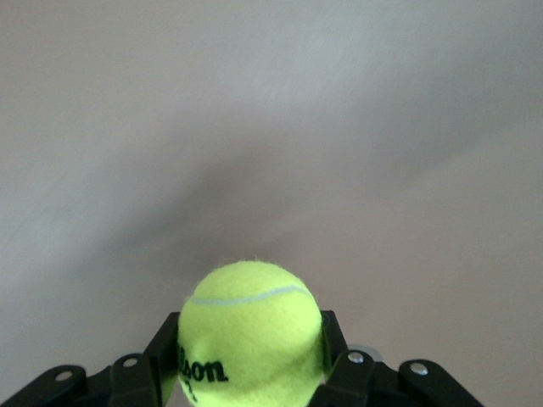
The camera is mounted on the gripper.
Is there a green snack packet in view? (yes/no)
No
Now find how far the surface at column 249, row 159 is from the can at column 271, row 313. In centimetres, please. Not visible? Then just say 'unknown'.
unknown
the surface at column 450, row 241 further from lens than the surface at column 155, row 69
(yes/no)
Yes
Of the surface at column 383, row 85 and the surface at column 462, row 378, which lies nearer to the camera?
The surface at column 383, row 85
The ball is how far from the camera in centimetres? Not visible? Then just say 'unknown'.
Approximately 11.2 cm
